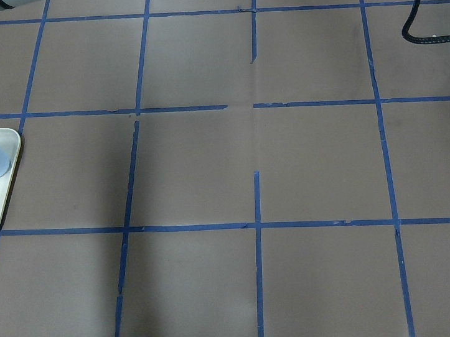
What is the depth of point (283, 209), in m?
0.797
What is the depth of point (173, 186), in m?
0.826
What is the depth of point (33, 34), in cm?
99.0
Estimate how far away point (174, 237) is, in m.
0.783
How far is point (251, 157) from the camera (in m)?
0.839
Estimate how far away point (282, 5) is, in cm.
98.0
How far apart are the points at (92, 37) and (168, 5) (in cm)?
18.7
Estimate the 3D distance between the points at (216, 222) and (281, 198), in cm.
12.5
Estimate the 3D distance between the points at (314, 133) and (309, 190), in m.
0.114
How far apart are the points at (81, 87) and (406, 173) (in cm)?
68.1
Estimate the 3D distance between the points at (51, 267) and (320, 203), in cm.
49.5
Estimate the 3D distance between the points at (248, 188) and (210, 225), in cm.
9.6
